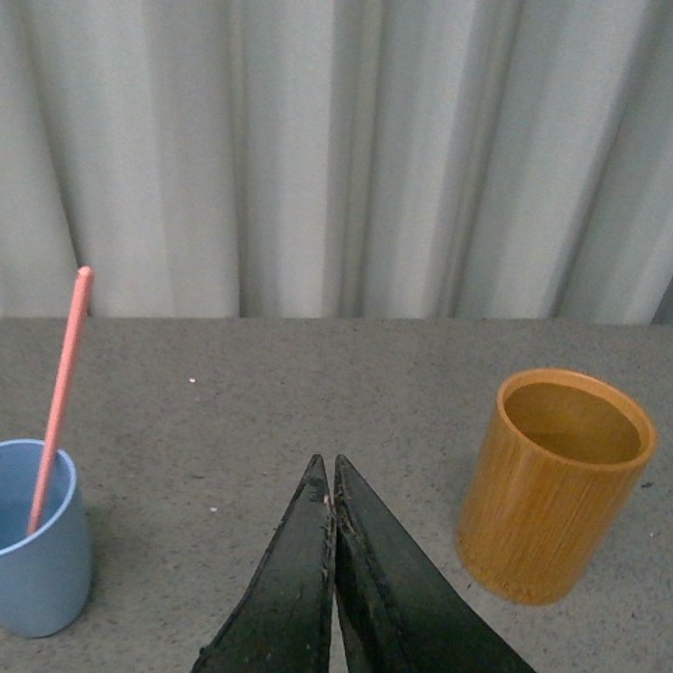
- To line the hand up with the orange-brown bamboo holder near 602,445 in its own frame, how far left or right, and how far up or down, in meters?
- Right 0.195 m, down 0.154 m.
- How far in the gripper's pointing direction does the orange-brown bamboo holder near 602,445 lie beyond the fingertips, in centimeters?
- 18.7 cm.
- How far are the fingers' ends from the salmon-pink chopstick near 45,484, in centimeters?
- 24.7 cm.
